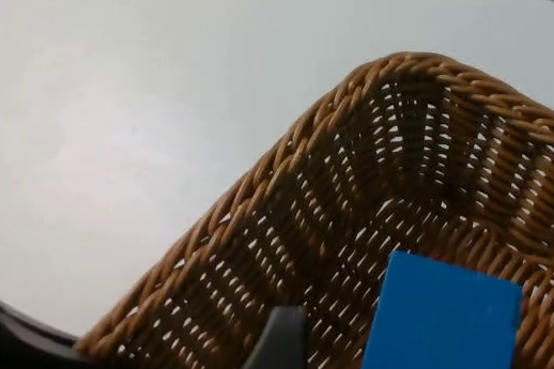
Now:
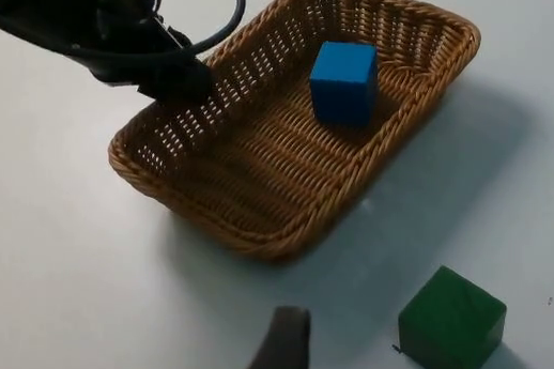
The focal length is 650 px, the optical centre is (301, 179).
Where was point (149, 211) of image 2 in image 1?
out of view
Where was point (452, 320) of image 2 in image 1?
out of view
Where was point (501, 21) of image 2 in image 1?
out of view
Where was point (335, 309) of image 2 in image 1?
out of view
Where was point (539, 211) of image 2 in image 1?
out of view
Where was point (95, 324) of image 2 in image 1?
out of view
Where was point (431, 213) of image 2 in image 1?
out of view
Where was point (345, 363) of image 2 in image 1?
out of view
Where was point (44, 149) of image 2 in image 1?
out of view
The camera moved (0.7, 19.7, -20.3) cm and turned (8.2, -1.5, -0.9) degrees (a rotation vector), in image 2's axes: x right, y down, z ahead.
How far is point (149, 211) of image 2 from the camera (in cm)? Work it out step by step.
Same point in image 1: out of view, so can't triangulate
Depth ≈ 56.2 cm
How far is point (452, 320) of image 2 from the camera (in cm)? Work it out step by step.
Same point in image 1: out of view, so can't triangulate
Depth ≈ 40.6 cm
